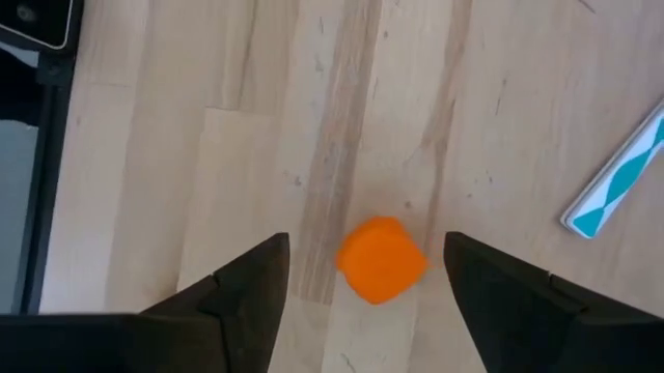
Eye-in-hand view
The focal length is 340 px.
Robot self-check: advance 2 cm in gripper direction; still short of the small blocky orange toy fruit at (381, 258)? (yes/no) Yes.
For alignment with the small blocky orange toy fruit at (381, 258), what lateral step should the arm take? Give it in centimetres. Close to 1.1 cm right.
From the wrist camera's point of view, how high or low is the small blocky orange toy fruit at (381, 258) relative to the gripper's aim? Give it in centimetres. Around 2.9 cm down, I think.
